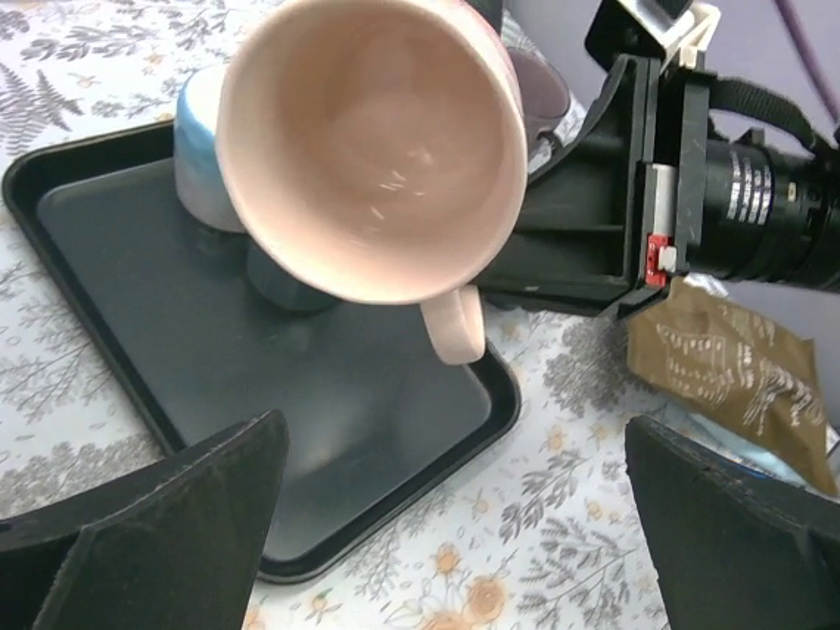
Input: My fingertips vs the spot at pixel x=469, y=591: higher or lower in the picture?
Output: Higher
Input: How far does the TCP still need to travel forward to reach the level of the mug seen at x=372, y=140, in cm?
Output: 10.1 cm
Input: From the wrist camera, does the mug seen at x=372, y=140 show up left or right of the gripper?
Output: Left
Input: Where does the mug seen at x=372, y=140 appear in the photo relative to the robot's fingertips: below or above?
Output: Above
